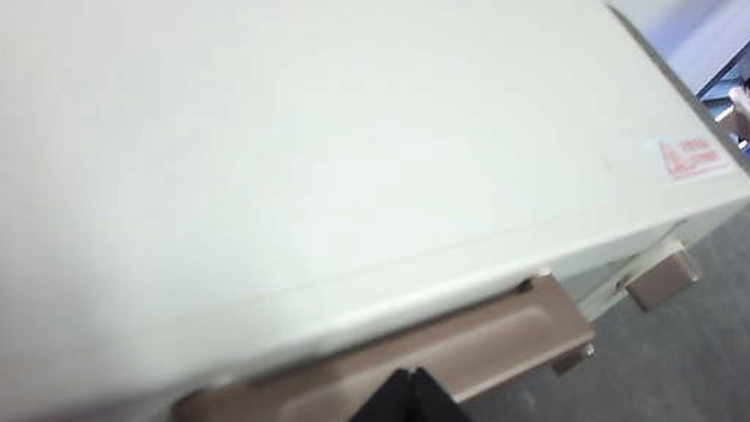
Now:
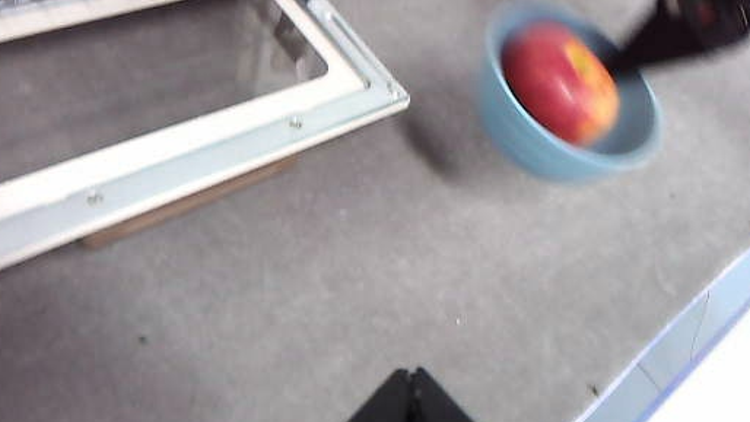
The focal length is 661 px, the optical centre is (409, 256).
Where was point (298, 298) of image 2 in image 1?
out of view
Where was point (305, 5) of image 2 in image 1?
out of view
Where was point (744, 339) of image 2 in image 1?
out of view
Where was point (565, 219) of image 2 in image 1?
out of view
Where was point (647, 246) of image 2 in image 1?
out of view
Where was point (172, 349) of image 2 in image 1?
out of view
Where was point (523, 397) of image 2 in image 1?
out of view
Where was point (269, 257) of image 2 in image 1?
out of view
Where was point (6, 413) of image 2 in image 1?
out of view
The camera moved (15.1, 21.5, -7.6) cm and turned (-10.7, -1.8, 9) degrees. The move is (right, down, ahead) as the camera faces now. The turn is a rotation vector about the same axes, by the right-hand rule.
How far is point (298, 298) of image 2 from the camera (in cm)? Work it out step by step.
Match in image 1: out of view, so can't triangulate
Estimated depth ≈ 38.8 cm
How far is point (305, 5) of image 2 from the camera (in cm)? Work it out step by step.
Match in image 1: out of view, so can't triangulate
Estimated depth ≈ 46.4 cm
